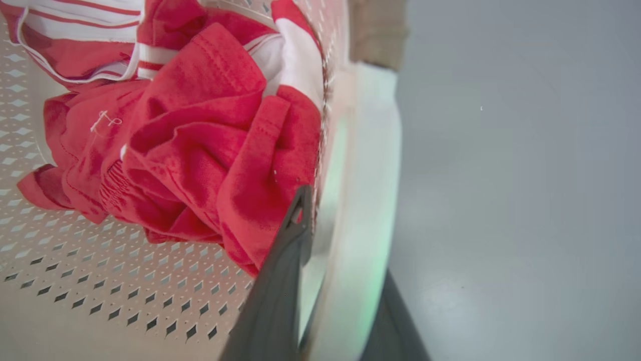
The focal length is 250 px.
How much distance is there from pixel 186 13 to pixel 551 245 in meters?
0.362

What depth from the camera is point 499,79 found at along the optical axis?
0.602 ft

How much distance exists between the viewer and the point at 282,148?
16.0 cm

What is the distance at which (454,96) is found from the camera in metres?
0.191

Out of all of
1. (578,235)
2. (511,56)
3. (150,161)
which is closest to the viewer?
(150,161)

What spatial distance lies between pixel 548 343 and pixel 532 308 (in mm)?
48

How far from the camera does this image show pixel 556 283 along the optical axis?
23.6 centimetres

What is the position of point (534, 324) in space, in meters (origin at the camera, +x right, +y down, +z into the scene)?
(0.226, 0.152, 0.245)

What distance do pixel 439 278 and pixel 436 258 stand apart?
0.94 inches

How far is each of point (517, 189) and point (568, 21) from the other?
5.19 inches

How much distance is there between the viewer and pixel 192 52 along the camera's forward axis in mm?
162

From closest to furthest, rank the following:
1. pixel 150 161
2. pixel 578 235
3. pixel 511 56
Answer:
pixel 150 161, pixel 511 56, pixel 578 235

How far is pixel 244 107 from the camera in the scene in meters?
0.160

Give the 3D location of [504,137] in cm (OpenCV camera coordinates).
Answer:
(15.3, -3.4, 19.8)

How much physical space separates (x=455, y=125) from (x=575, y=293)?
0.735 feet

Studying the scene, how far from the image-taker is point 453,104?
0.193 metres

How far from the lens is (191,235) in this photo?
0.169 meters

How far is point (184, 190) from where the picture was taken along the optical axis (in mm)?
149

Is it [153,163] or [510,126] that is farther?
[510,126]

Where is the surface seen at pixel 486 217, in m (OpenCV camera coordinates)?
(0.152, 0.035, 0.220)

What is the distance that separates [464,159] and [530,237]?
4.13 inches

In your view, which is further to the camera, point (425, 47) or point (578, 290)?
point (578, 290)
